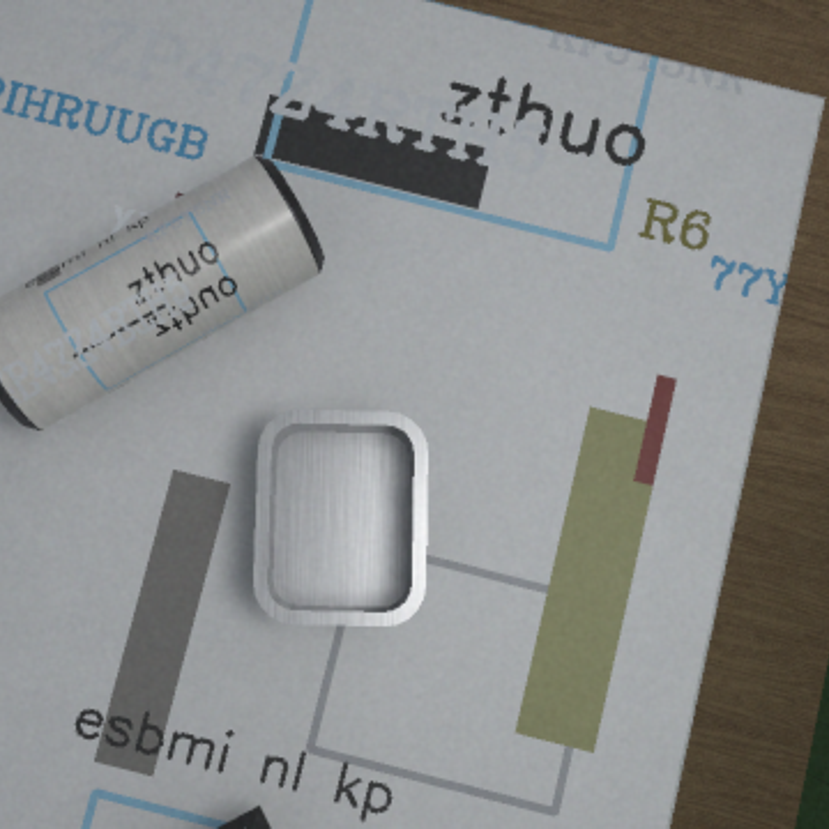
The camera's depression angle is 83 degrees.
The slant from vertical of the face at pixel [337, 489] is 90 degrees.
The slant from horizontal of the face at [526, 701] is 0 degrees.
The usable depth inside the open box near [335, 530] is 3 cm.
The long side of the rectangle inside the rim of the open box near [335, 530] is 7 cm.
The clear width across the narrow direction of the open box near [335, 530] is 5 cm.
